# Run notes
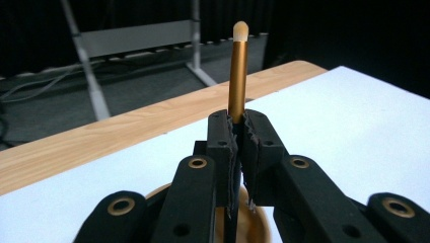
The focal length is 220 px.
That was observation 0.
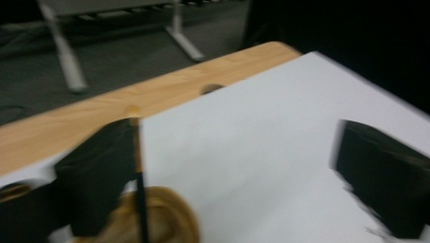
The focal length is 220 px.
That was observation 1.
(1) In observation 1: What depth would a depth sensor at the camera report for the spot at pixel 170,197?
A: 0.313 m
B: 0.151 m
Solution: B
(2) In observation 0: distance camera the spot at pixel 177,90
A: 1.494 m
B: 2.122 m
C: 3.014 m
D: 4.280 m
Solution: A
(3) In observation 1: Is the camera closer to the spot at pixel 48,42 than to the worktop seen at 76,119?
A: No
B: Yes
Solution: A
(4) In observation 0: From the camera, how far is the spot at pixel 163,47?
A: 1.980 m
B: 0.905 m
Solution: A
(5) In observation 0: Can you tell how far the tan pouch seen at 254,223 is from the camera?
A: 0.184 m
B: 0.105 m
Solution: B
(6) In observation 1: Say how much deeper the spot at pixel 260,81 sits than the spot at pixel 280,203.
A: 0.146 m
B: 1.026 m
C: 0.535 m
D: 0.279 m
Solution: A
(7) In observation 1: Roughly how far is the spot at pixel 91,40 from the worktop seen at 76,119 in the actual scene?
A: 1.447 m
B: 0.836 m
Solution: A
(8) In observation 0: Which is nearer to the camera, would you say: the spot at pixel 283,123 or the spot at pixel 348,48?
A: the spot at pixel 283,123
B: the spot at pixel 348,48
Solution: A
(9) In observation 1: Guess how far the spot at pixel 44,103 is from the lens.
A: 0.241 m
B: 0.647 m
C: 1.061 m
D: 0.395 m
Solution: C
